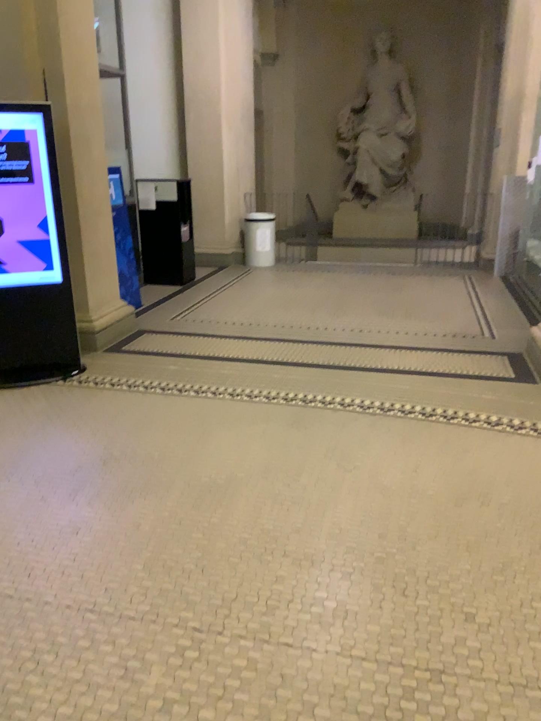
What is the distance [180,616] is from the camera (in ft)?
6.63

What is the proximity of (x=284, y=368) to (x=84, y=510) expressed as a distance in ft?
6.66

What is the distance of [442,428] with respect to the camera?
347cm

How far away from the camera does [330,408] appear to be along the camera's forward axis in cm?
373

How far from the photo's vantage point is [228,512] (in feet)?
8.63

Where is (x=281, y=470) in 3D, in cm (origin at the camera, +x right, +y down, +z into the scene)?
(6, 59, 299)

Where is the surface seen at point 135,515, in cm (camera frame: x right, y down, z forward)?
(-59, 71, 262)

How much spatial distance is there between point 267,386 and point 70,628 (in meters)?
2.27

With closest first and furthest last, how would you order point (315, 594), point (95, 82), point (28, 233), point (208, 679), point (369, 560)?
point (208, 679)
point (315, 594)
point (369, 560)
point (28, 233)
point (95, 82)

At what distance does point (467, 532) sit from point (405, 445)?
819 millimetres

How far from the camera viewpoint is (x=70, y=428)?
3475 mm

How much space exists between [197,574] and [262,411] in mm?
1533

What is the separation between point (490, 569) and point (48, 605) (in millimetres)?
1615

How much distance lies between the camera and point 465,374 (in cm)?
432

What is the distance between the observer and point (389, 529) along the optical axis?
8.22 ft

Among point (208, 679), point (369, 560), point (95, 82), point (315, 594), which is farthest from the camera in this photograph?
point (95, 82)

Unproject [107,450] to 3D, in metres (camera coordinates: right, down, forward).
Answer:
(-0.87, 0.52, 3.20)

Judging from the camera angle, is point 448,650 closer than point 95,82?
Yes

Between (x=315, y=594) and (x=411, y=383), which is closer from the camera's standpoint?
(x=315, y=594)

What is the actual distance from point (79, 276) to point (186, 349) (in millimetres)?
982

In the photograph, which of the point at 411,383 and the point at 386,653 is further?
the point at 411,383

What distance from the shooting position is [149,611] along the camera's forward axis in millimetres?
2049

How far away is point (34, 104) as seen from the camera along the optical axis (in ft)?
13.9
